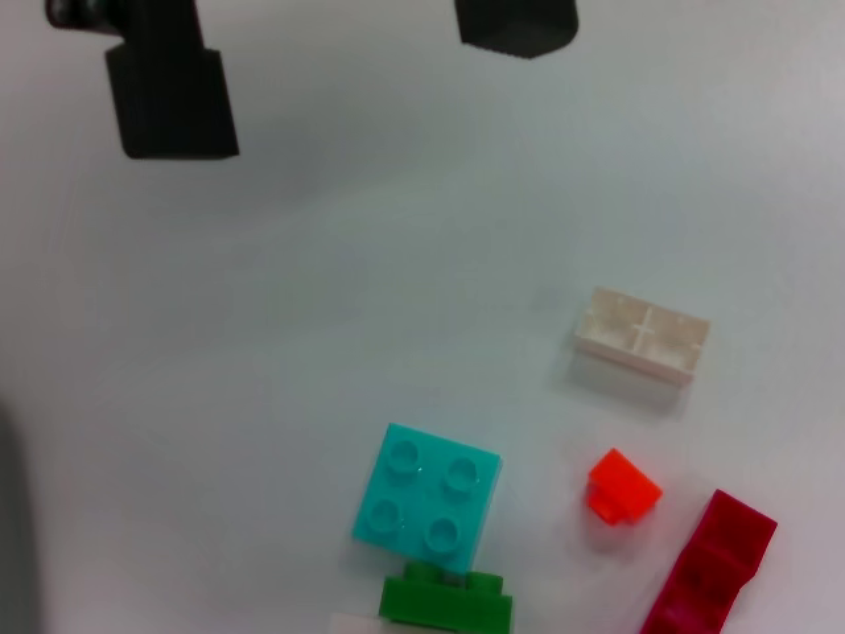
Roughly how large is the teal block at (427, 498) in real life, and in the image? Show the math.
True span ~ 3.0 cm
Opposite edges: (408, 556), (447, 441)
Apparent span = sqrt((447 - 408)**2 + (556 - 441)**2) = 121 px
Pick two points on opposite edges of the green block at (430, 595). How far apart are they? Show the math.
True span ~ 3.0 cm
Opposite edges: (383, 588), (511, 608)
Apparent span = sqrt((511 - 383)**2 + (608 - 588)**2) = 130 px
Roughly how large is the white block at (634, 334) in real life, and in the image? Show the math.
True span ~ 2.9 cm
Opposite edges: (584, 318), (699, 355)
Apparent span = sqrt((699 - 584)**2 + (355 - 318)**2) = 121 px
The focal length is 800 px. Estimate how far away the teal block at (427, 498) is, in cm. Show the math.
Depth = focal length * true span / apparent span = 800 * 3.0 / 121 = 19.8 cm
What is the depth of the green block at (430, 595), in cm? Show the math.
Depth = focal length * true span / apparent span = 800 * 3.0 / 130 = 18.5 cm
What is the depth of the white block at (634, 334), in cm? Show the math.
Depth = focal length * true span / apparent span = 800 * 2.9 / 121 = 19.2 cm
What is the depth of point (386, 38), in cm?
26.1
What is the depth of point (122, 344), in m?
0.239
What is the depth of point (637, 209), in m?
0.229
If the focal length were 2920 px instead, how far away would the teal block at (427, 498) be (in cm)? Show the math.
Depth = focal length * true span / apparent span = 2920 * 3.0 / 121 = 72.4 cm
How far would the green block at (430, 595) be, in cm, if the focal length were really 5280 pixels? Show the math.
Depth = focal length * true span / apparent span = 5280 * 3.0 / 130 = 121.8 cm
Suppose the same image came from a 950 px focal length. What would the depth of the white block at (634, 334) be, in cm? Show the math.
Depth = focal length * true span / apparent span = 950 * 2.9 / 121 = 22.8 cm
